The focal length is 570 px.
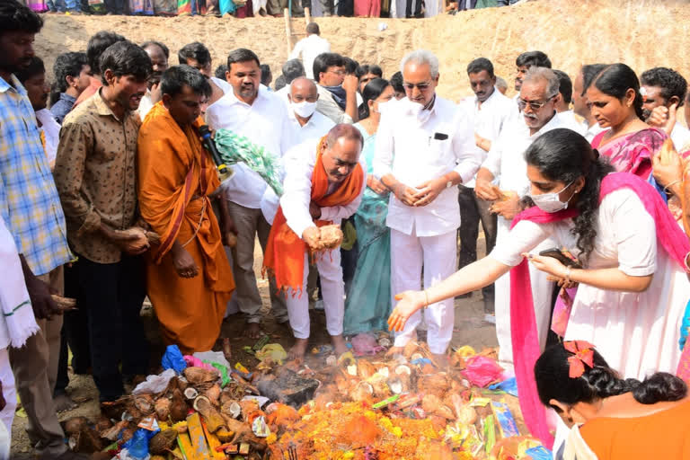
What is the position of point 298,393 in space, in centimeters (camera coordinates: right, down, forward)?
(-32, 112, 390)

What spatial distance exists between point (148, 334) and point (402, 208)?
236 cm

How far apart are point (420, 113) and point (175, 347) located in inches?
99.9

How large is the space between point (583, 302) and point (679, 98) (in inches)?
95.7

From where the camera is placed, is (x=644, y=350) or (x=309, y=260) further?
(x=309, y=260)

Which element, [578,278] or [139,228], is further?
[139,228]

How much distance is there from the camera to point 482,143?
5.75 m

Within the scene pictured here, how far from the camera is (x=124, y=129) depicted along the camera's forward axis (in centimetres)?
363

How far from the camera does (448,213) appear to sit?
4.54 m

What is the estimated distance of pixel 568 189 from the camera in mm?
2934

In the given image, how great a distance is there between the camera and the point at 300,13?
48.8ft

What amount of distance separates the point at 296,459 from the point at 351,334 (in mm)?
1839

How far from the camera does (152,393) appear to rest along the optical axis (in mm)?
3654

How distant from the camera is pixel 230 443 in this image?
336 cm

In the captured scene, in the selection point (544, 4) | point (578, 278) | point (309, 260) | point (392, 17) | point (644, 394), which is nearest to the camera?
point (644, 394)

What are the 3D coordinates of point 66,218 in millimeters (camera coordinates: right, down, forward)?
(-1733, -70, 3539)

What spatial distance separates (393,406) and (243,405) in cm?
101

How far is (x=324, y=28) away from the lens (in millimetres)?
14148

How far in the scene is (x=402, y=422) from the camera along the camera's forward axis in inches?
145

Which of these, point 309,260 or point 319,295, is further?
point 319,295

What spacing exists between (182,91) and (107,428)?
2207 mm

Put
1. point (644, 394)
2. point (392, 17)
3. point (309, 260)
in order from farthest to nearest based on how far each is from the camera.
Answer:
1. point (392, 17)
2. point (309, 260)
3. point (644, 394)

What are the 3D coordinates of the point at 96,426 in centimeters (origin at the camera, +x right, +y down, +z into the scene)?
(-153, 121, 352)
